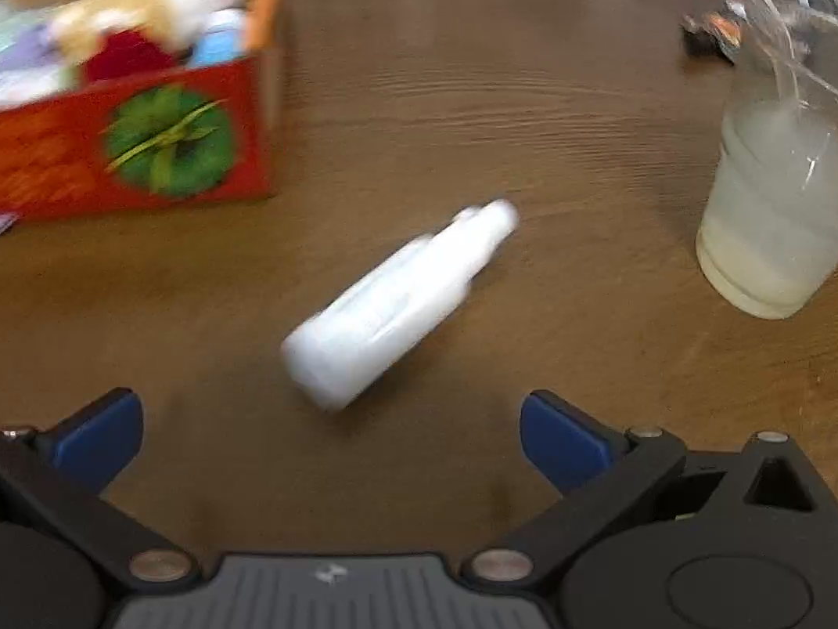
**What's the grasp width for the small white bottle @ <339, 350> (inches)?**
1.1 in.

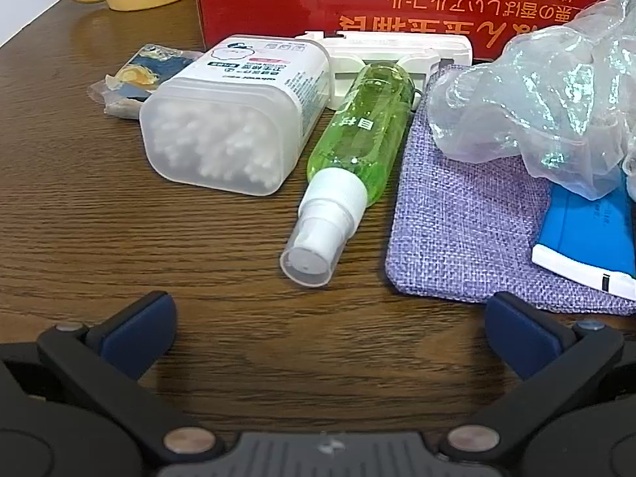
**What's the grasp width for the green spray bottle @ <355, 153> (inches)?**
1.2 in.

